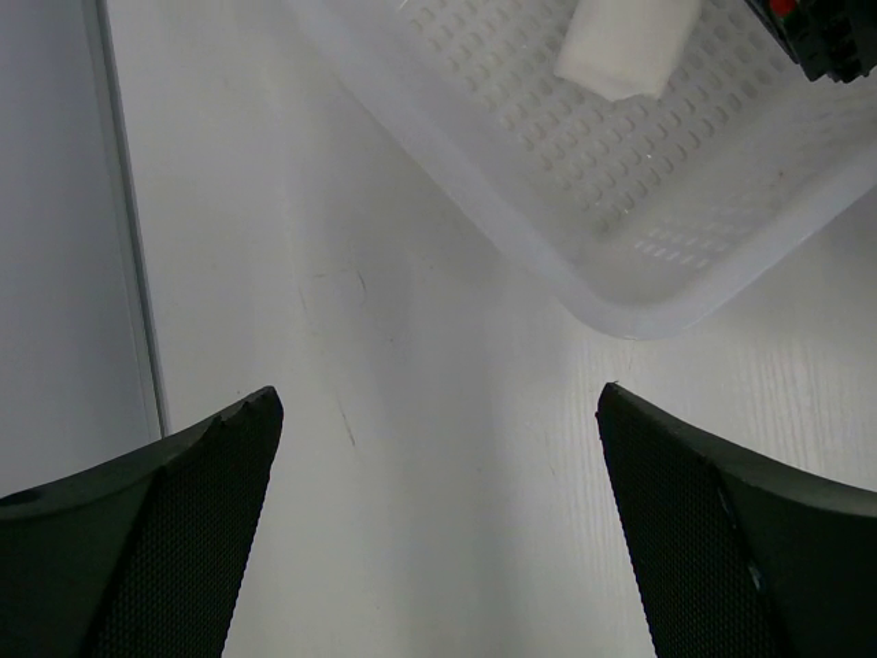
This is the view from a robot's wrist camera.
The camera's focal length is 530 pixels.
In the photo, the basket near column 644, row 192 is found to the right of the gripper.
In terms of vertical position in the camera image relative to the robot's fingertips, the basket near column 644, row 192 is further up.
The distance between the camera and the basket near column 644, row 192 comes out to 293 millimetres.
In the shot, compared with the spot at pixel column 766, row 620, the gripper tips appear higher.
